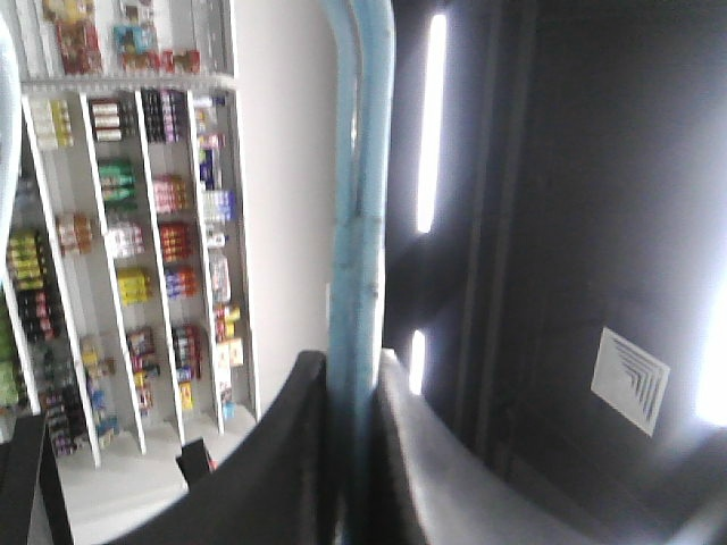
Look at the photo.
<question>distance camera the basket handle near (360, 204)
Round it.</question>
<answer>0.11 m</answer>
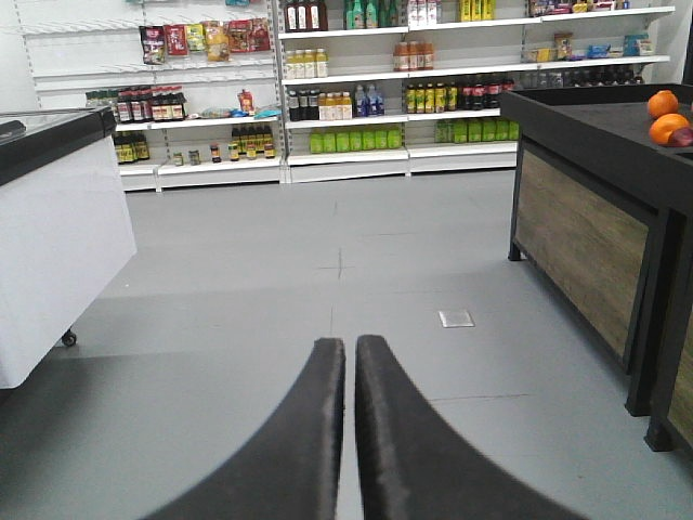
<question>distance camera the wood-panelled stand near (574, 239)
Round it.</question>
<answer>1.77 m</answer>
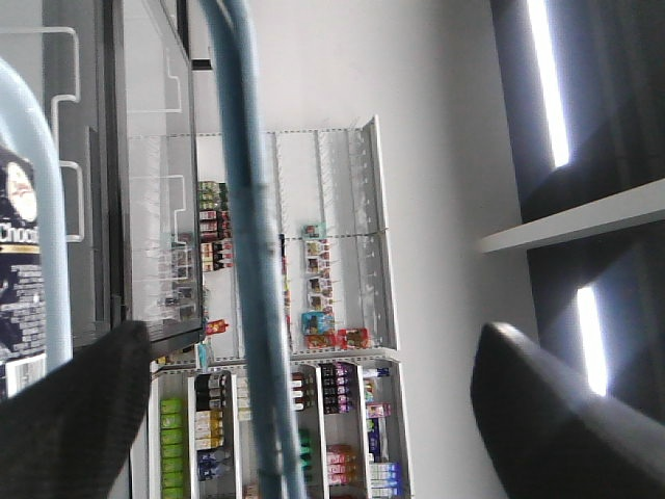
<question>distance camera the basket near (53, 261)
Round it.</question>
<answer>0.24 m</answer>
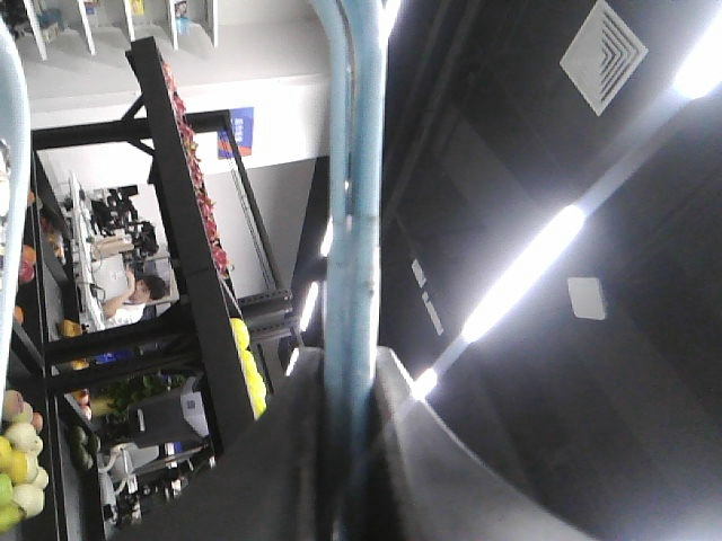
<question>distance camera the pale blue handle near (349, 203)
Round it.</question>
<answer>0.11 m</answer>
